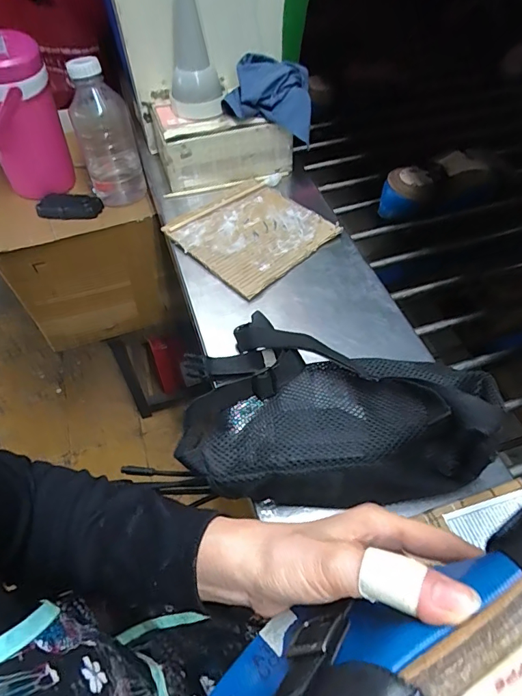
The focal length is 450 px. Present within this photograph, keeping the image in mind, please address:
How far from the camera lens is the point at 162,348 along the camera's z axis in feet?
3.711

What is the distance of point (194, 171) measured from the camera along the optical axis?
26.41 inches

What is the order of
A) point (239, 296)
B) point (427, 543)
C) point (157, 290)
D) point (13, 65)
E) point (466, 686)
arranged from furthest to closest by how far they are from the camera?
point (157, 290) → point (13, 65) → point (239, 296) → point (427, 543) → point (466, 686)

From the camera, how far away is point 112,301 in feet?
3.013

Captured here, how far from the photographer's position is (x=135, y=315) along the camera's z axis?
96.7 centimetres

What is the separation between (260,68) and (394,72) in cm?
28.1

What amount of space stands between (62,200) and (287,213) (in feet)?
1.329

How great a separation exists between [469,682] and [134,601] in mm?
187

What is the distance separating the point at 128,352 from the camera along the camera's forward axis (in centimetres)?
117.5

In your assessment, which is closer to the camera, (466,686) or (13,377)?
(466,686)

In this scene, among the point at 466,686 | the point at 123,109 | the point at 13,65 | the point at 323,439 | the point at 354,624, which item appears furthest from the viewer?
the point at 123,109

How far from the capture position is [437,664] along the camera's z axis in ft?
0.556

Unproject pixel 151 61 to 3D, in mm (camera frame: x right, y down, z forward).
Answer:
(-184, -481, 751)

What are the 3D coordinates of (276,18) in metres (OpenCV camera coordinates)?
(0.027, -0.579, 0.786)

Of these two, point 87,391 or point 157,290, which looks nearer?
point 157,290

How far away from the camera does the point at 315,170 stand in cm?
80.0

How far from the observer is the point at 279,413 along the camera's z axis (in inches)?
14.85

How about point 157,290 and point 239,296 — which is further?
point 157,290

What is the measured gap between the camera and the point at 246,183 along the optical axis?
689 millimetres

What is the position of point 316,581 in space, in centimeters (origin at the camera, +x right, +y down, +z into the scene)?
(2.6, 10.8, 20.6)

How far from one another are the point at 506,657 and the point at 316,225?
0.540 meters

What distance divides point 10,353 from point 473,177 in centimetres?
143.6

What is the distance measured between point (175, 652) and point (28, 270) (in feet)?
2.221
